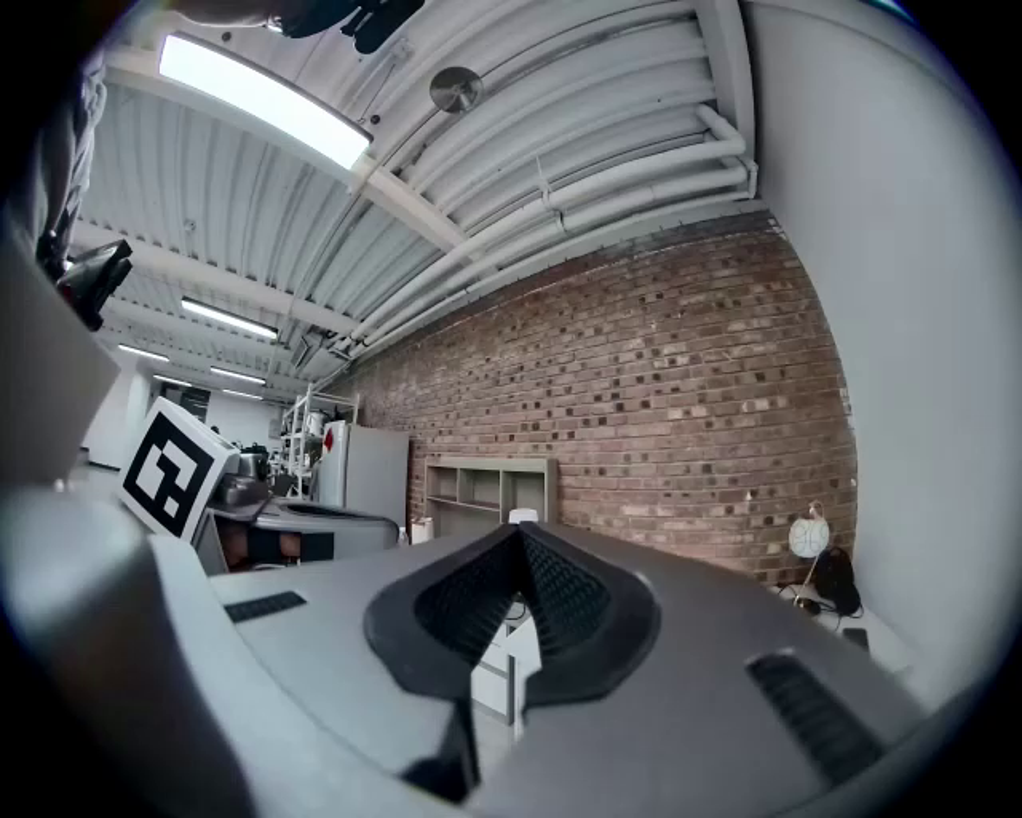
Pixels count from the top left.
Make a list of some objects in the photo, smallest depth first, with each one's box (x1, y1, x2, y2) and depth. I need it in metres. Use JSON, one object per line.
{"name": "white paper roll", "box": [412, 518, 434, 545], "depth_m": 1.209}
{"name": "white refrigerator", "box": [313, 420, 409, 527], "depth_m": 1.441}

